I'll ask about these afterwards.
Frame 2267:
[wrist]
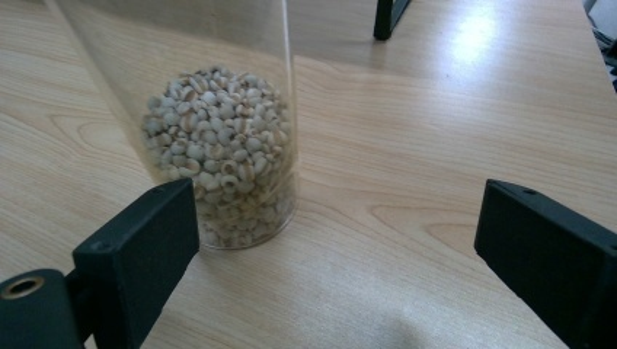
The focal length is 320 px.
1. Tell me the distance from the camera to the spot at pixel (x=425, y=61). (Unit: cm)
25.5
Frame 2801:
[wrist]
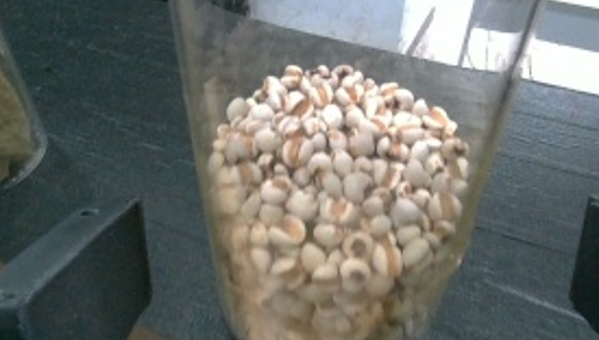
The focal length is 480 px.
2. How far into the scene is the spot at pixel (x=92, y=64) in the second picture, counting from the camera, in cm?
25.1
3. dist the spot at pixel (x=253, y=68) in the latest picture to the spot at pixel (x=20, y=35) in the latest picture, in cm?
25.1
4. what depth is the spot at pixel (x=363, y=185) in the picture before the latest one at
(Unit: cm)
17.3
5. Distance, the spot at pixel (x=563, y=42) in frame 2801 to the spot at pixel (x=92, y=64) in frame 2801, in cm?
172.3
